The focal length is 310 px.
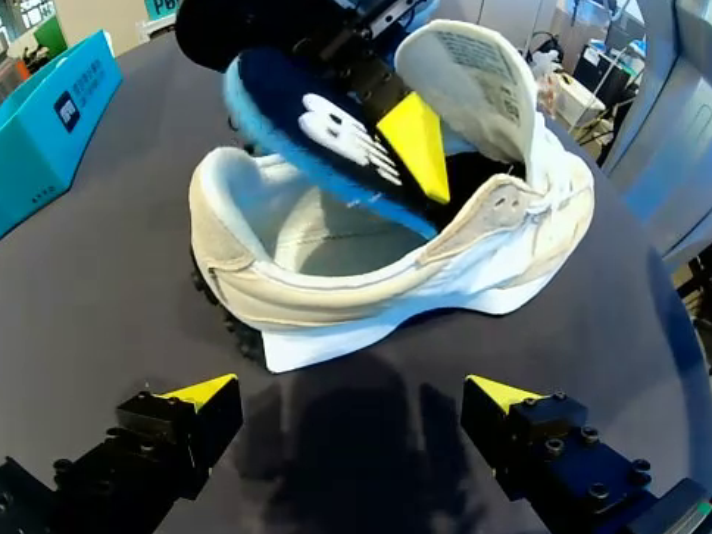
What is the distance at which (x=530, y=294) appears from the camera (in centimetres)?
18.9

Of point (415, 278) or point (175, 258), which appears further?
point (175, 258)

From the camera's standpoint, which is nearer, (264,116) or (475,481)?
(264,116)

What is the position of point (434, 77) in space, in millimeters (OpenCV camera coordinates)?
(37, -87, 121)

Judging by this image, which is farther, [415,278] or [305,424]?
[305,424]

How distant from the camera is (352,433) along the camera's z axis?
16.3cm

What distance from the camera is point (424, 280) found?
0.122m

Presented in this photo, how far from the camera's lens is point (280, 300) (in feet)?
0.378

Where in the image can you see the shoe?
(384,256)

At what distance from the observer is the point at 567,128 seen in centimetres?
163.1

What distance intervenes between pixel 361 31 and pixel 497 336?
0.201 metres

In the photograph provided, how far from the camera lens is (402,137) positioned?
107mm

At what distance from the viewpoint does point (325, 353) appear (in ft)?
0.575

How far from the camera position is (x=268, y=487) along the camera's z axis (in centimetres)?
14.4

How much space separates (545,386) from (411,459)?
102mm

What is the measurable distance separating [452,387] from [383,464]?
63mm

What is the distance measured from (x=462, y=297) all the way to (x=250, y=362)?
0.134m

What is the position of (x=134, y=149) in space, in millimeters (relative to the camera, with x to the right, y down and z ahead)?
(-272, -144, 291)
